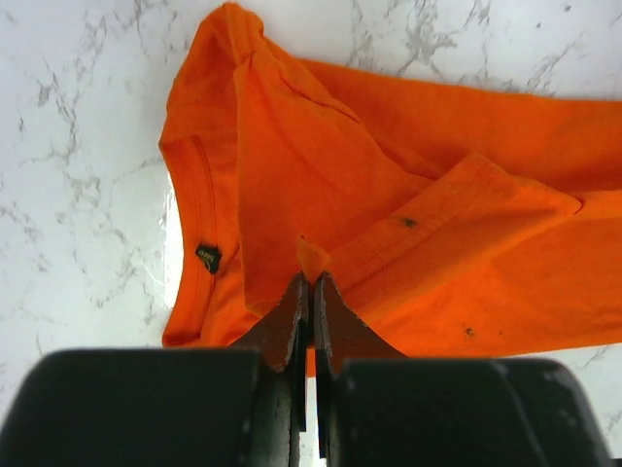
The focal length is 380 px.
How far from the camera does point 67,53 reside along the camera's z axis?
206 millimetres

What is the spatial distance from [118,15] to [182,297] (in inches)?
6.57

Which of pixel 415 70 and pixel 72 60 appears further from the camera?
pixel 415 70

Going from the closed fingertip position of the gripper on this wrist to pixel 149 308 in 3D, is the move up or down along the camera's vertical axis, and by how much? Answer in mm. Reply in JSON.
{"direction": "down", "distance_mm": 30}

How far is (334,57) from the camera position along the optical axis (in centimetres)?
23.1

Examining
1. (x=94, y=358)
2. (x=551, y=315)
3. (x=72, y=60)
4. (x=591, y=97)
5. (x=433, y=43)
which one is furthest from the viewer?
(x=551, y=315)

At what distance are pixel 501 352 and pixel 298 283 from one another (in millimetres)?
243

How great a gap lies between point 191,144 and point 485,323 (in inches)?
9.73

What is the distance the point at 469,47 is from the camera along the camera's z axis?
0.796 feet

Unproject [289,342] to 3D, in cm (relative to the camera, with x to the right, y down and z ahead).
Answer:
(-0.6, 2.3, 8.1)

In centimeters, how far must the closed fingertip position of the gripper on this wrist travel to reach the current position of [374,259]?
10.2

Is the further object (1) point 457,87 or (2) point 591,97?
(2) point 591,97

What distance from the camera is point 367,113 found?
236mm

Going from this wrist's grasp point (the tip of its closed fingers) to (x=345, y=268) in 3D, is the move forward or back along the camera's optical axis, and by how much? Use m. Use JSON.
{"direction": "forward", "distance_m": 0.093}

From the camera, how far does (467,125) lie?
0.813 ft

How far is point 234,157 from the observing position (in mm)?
233

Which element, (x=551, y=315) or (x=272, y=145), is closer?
(x=272, y=145)

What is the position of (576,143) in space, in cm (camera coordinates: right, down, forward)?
(18.1, -6.4, 26.2)

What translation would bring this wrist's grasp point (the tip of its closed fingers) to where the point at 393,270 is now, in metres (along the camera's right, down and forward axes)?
(0.051, 0.004, 0.095)

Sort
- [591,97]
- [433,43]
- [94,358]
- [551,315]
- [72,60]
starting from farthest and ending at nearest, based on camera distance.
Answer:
[551,315] > [591,97] > [433,43] > [72,60] > [94,358]

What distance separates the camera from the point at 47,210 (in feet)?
0.735

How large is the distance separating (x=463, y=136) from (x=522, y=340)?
0.170 meters

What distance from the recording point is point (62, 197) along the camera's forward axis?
22.4 cm

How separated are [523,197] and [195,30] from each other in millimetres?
222

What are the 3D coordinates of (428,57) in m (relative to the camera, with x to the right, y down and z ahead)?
(0.071, -0.112, 0.240)

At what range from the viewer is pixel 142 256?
0.240m

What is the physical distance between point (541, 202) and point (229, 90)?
20.7cm
